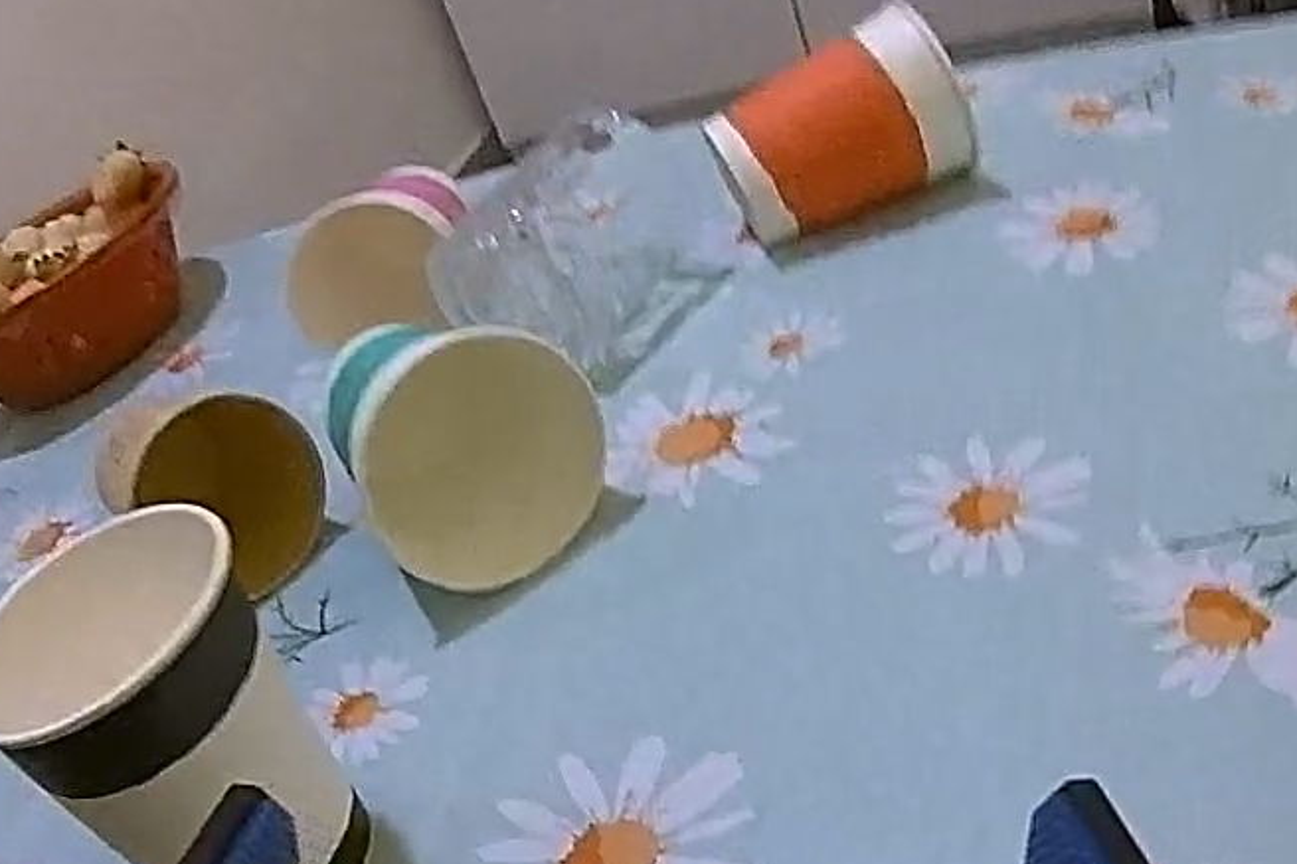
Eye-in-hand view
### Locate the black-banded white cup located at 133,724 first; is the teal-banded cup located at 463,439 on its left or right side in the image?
right

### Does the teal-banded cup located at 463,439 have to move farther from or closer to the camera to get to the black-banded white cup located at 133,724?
closer

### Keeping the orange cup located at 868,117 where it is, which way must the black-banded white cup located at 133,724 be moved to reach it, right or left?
right

